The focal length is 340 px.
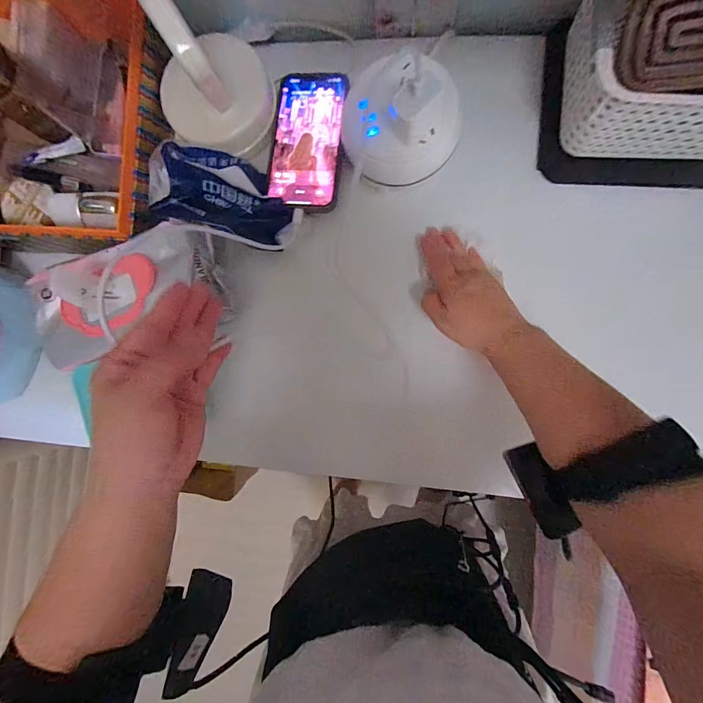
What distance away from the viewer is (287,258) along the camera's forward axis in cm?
37.7

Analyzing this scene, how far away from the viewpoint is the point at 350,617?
337 millimetres

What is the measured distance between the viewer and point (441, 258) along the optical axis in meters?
0.35

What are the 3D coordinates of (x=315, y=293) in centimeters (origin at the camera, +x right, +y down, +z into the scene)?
(-4.2, -6.7, 39.4)

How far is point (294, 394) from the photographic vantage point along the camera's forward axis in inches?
15.45

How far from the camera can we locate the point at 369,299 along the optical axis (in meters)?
0.40

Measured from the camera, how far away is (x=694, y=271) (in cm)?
39.0

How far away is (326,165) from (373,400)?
0.882 ft

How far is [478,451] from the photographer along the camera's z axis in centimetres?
36.2

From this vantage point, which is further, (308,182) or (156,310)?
(308,182)

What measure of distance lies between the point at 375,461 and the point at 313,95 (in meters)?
0.42

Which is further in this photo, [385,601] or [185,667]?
[385,601]

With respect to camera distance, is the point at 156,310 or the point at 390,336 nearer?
the point at 156,310

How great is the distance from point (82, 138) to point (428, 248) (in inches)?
16.87

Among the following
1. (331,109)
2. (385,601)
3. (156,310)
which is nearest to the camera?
(156,310)

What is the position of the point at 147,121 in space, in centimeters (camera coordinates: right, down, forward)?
(-22.2, -25.1, 36.8)

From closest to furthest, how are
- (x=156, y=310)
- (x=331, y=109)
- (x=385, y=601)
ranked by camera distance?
(x=156, y=310) < (x=385, y=601) < (x=331, y=109)

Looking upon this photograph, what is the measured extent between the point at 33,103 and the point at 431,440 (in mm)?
586

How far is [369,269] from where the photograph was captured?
1.297 ft

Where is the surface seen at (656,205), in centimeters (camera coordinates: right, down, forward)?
(36.4, -17.4, 40.4)

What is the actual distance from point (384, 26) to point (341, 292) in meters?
0.30

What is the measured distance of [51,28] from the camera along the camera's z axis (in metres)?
0.35

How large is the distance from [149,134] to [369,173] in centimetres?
24.7
